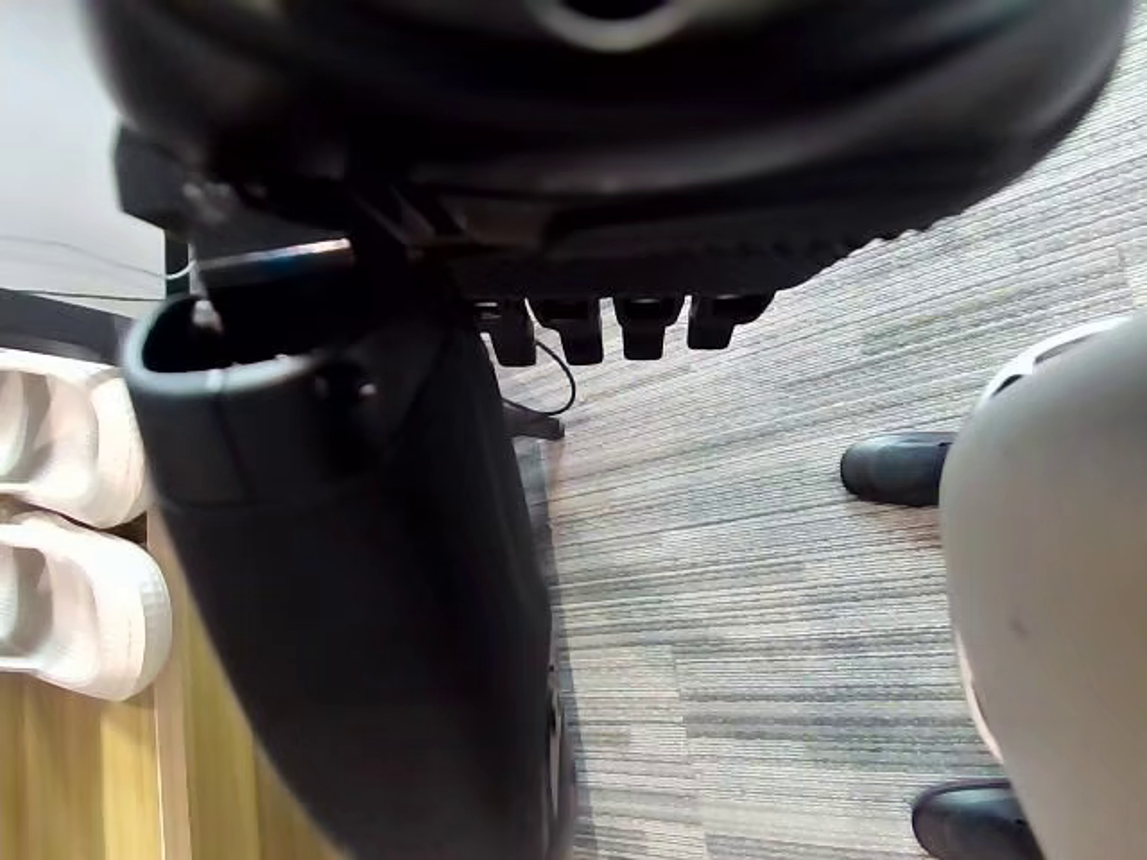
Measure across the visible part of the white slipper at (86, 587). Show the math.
Real size ≈ 8.6 cm
Edge pixels: (86, 529), (86, 694)
Size in the image = 694 - 529 = 165 px
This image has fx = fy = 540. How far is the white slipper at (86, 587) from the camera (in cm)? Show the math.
Distance from the camera = focal length · real size / size in the image = 540 · 8.6 / 165 = 28.1 cm
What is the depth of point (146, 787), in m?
0.295
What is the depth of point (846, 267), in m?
0.561
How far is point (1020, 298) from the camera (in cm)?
48.9
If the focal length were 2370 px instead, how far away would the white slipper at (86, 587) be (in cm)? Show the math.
Distance from the camera = focal length · real size / size in the image = 2370 · 8.6 / 165 = 123.5 cm
